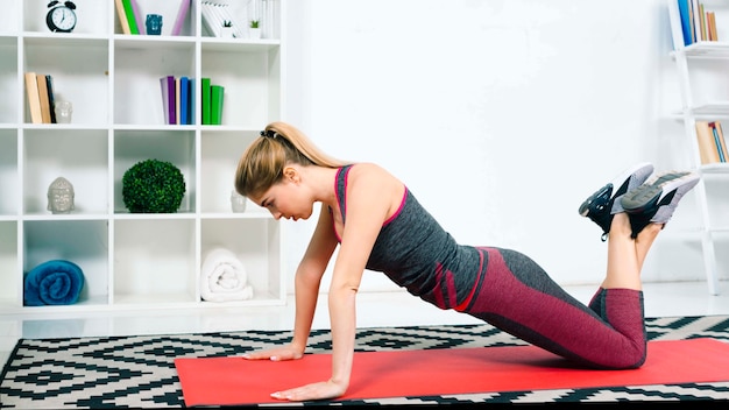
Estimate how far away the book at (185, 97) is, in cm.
406.2
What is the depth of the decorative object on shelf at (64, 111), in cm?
400.8
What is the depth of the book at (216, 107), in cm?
413.3
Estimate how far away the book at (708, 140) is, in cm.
464.5
